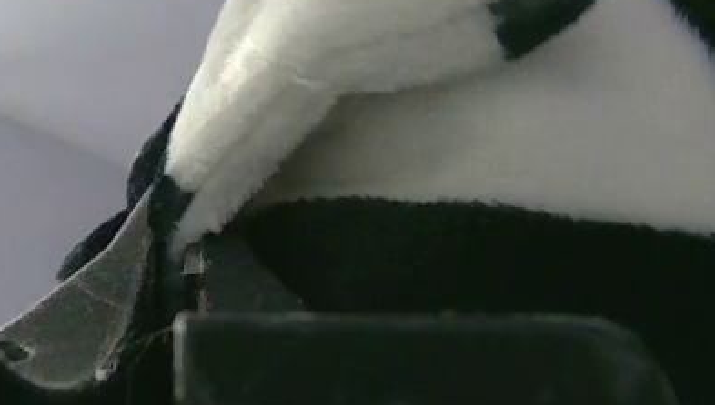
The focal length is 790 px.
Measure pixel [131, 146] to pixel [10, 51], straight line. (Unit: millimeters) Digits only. 169
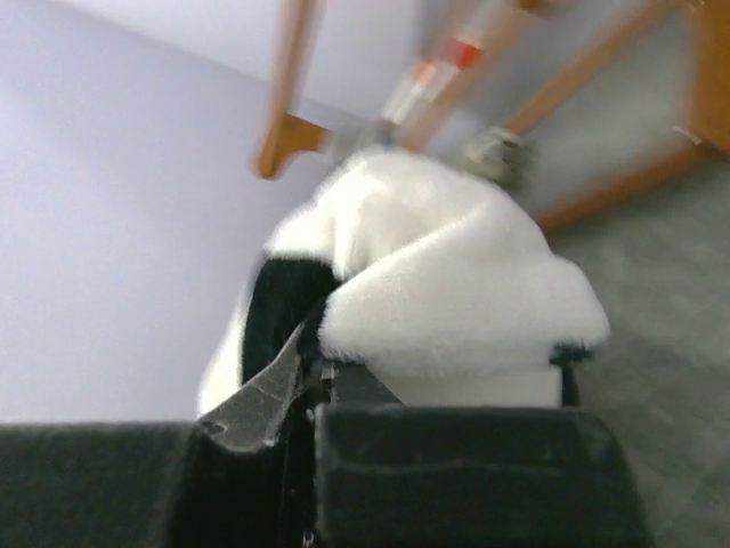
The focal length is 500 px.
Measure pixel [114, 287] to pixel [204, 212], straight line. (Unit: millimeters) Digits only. 206
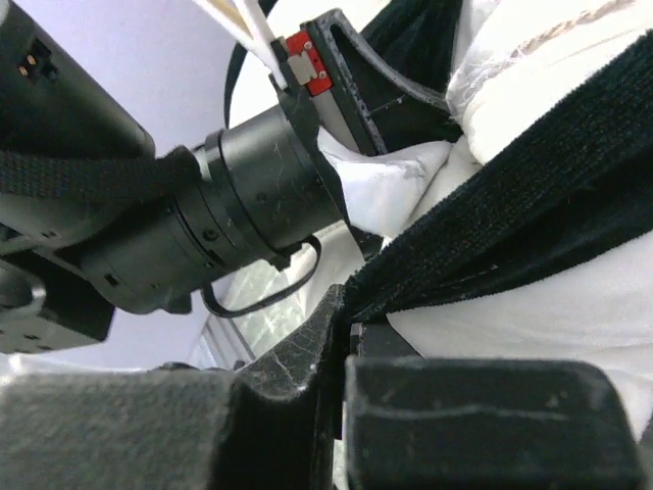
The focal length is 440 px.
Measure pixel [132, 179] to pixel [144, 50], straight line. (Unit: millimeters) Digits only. 600
